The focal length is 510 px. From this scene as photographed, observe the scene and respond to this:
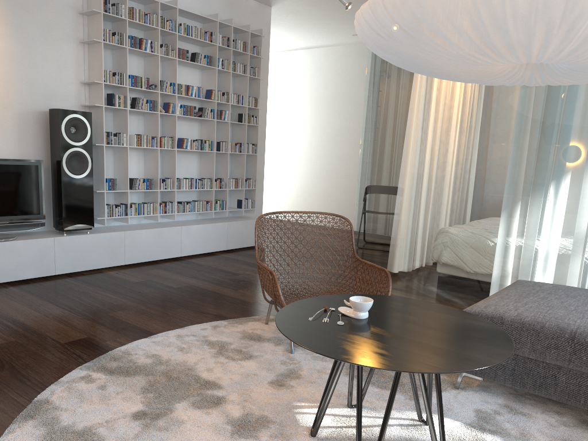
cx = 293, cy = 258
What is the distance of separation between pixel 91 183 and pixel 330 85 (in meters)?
4.71

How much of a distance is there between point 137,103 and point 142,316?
7.41 feet

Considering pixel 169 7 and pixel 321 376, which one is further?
pixel 169 7

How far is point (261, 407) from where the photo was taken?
2.15m

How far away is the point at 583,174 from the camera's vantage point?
3009mm

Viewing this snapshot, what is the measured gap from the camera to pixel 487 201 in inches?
133

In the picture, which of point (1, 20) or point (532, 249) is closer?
point (532, 249)

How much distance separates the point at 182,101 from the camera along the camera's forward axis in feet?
17.2

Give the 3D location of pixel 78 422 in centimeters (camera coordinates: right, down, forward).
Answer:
(-83, 63, 196)

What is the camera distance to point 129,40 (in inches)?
174

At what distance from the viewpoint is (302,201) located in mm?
8438

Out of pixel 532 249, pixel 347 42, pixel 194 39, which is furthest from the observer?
pixel 347 42

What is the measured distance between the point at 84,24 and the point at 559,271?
4160 millimetres

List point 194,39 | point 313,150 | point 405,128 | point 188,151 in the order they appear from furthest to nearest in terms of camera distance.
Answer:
point 313,150
point 188,151
point 194,39
point 405,128

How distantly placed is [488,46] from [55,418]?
211 cm

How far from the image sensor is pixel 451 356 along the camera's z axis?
1.59 meters

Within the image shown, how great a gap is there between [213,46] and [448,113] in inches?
111

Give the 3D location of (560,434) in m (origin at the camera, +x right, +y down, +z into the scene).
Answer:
(1.09, 0.72, 2.07)

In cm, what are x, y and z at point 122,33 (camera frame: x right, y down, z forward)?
(-150, -197, 443)

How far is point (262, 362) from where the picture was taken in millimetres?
2627

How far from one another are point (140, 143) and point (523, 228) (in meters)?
3.34

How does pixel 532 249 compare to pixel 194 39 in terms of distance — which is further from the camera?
pixel 194 39

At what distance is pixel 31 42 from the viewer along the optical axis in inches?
158
